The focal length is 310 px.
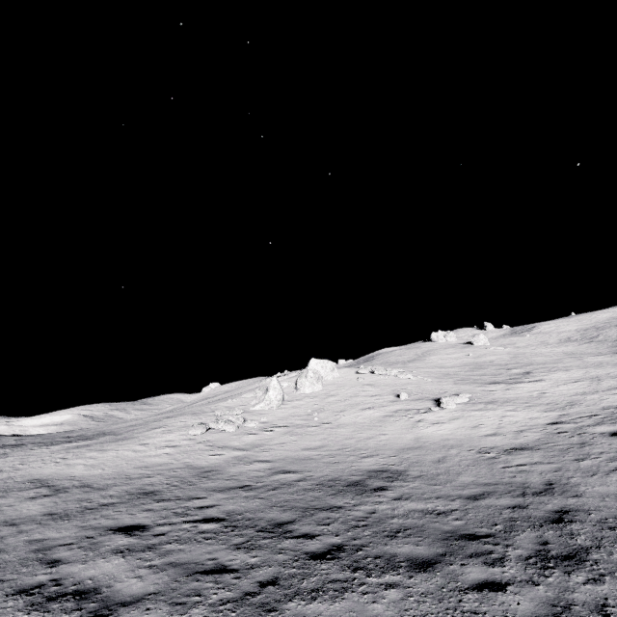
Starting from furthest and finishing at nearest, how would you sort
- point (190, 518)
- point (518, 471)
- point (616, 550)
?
point (518, 471), point (190, 518), point (616, 550)

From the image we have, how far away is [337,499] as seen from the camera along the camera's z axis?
10180 millimetres

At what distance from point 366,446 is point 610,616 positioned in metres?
12.1

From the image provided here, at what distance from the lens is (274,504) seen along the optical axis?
1007 centimetres

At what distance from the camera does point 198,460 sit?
51.6 ft

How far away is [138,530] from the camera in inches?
342

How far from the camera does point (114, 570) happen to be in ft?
22.0

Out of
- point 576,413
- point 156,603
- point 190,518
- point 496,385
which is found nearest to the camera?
point 156,603

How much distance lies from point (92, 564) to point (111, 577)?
1032 mm

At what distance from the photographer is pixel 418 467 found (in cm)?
1279

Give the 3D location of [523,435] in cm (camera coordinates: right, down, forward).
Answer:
(1062, 625, 1521)

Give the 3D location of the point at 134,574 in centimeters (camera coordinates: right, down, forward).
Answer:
(-367, 560, 651)

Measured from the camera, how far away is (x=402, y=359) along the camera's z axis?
5609 cm

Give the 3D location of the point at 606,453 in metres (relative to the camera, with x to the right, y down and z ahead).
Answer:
(11.12, 5.40, 11.49)

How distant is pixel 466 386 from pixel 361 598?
2594 cm

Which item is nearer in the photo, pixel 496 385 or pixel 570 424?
pixel 570 424

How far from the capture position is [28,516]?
1020cm

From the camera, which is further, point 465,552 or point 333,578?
point 465,552

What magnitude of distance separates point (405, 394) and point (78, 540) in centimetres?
2125

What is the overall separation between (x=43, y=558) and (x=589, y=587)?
11.3 metres

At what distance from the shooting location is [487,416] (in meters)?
18.9

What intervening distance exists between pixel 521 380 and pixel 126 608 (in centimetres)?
3400

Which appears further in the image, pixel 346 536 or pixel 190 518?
pixel 190 518
